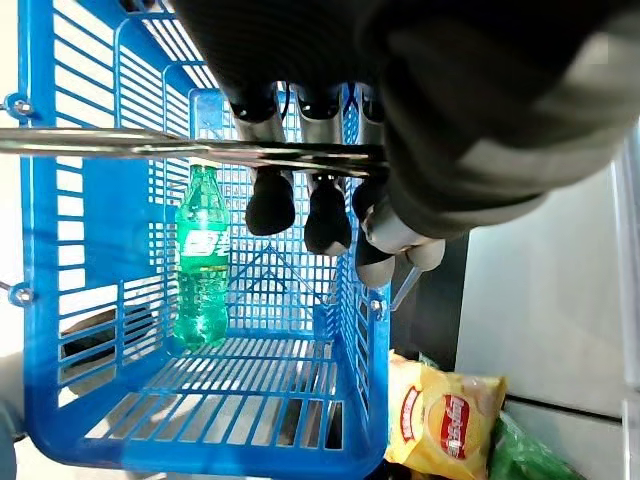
Is the point at 326,30 more distant from the camera than 30 millimeters? (yes/no)
yes
How far is the point at 188,190 from me, looking through this camera?
350 millimeters
which is nearer, the point at 104,79 or the point at 135,360
the point at 104,79
The point at 550,188 and the point at 409,244: how much farther off is the second one?
46 millimeters
Judge whether the point at 524,317 lies more than 900 millimeters away from the camera. (yes/no)
no
